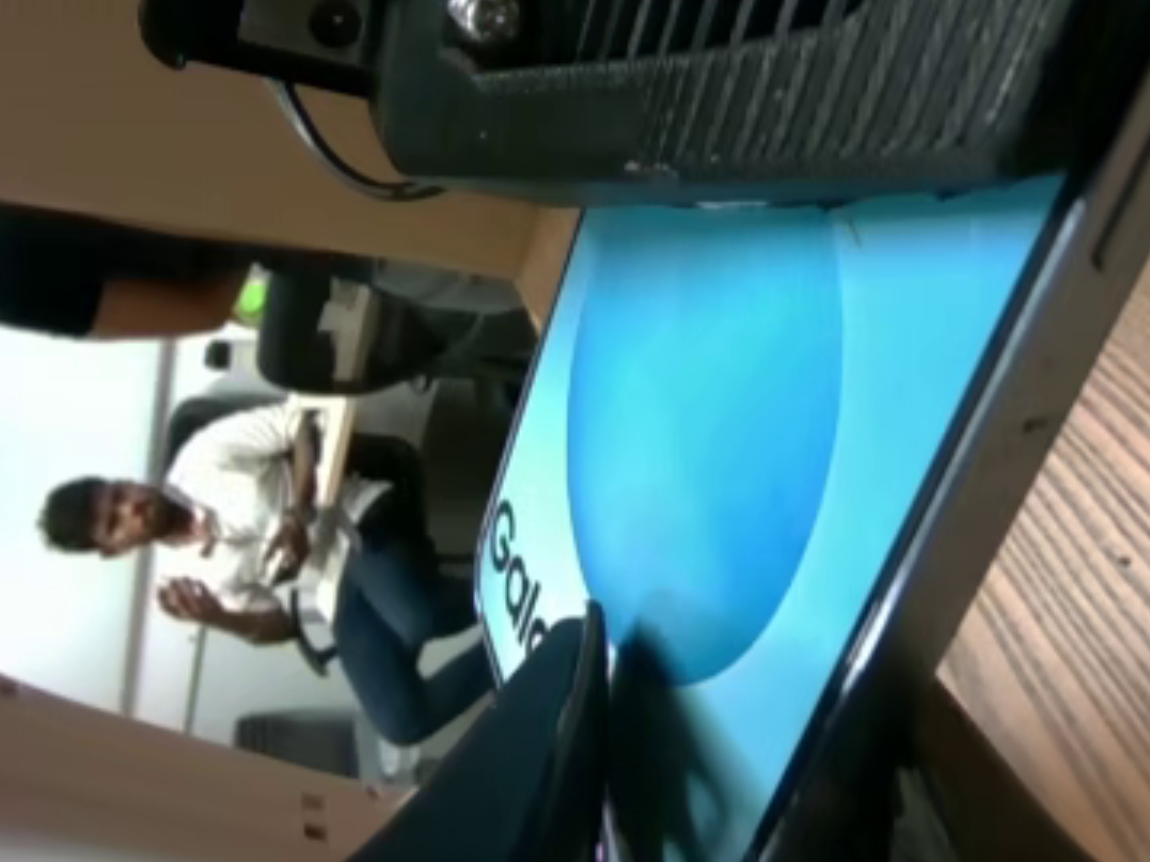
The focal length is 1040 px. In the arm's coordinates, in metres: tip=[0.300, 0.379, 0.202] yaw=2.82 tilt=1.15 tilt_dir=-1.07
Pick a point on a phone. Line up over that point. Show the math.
Phone: at (815, 366)
Spot straight below the gripper: (727, 670)
Offset right in the image ≈ 0.022 m
Offset up in the image ≈ 0.024 m
Image right, in the arm's axes = (cos(yaw), sin(yaw)) = (cos(2.82), sin(2.82)) = (-0.949, 0.316)
Image up, in the arm's axes = (-sin(yaw), cos(yaw)) = (-0.316, -0.949)
Move = offset right * image right + offset up * image up = 0.022 * (-0.949, 0.316) + 0.024 * (-0.316, -0.949) = (-0.028, -0.016) m
New position = tip + move = (0.300, 0.379) + (-0.028, -0.016) = (0.272, 0.363) m
Distance to move = sqrt((-0.028)^2 + (-0.016)^2) = 0.032 m
Already lined up (within 0.02 m)? 0.032 >= 0.02, so no
